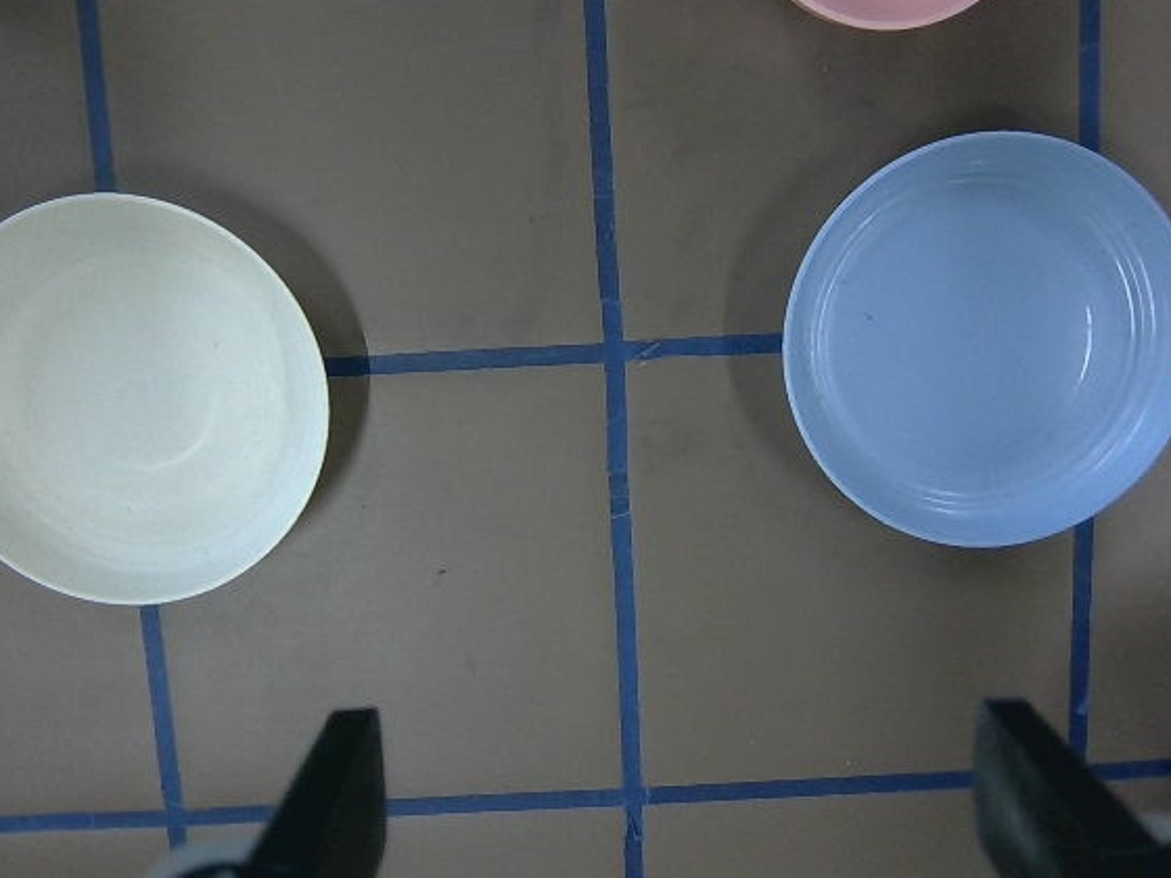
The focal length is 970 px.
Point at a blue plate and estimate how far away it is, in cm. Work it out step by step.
Location: (992, 337)
Opposite edges: (840, 491), (1143, 188)
Size in pixels = sqrt((1143 - 840)^2 + (491 - 188)^2) = 429 px
True size ≈ 20.2 cm
Depth = focal length * true size / size in pixels = 970 * 20.2 / 429 = 45.7 cm
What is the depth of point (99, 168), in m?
0.477
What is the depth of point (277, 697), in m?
0.511
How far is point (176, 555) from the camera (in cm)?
48.9
